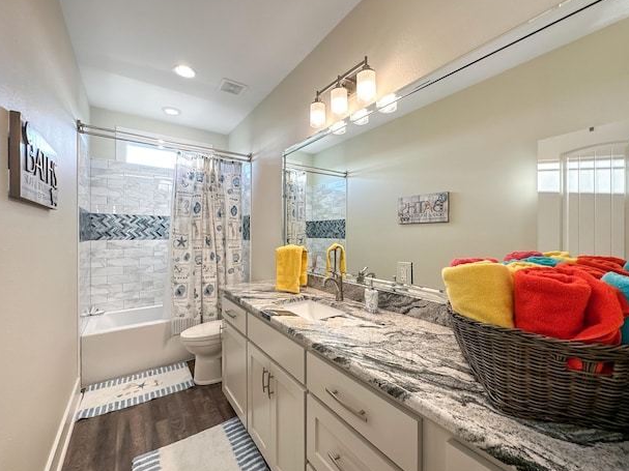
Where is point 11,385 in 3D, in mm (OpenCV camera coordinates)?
(-1031, 513, 948)

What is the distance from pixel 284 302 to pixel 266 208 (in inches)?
47.1

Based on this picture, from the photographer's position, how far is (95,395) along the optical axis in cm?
212

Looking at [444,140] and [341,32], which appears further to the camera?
[341,32]

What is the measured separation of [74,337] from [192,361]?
993mm

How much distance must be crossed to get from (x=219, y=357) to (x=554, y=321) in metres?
2.40

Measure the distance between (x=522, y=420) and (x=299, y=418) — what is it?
0.81 meters

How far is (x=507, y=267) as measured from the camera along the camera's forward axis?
0.65 metres

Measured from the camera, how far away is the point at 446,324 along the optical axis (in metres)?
1.13

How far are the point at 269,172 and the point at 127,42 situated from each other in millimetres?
1311

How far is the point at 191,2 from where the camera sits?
1.54 m

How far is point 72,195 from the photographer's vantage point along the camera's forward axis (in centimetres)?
195

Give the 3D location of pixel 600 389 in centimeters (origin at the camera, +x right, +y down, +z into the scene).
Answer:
(52, 28, 48)

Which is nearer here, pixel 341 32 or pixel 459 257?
pixel 459 257

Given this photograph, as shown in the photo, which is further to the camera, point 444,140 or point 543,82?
point 444,140

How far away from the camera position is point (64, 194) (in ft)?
5.64

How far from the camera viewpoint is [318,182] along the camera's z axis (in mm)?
1997

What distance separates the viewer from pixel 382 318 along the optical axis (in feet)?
4.16

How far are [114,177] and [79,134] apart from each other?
90 centimetres

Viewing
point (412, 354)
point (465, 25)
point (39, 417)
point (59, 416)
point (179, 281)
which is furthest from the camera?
point (179, 281)

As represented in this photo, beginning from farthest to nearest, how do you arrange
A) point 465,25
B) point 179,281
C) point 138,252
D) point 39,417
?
point 138,252
point 179,281
point 39,417
point 465,25

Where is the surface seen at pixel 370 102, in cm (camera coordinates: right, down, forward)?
(31, -72, 145)

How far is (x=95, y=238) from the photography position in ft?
9.43
